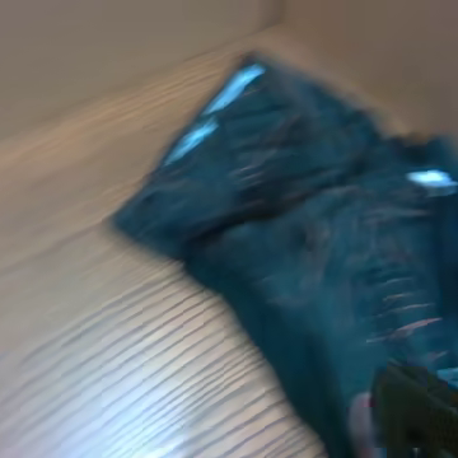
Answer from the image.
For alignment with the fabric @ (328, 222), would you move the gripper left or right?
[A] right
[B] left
A
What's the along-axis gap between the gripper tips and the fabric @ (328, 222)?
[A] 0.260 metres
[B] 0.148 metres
A
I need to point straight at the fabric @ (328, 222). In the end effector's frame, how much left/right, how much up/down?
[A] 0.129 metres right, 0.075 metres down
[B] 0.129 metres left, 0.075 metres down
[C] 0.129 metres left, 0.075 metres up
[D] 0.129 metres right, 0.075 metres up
A
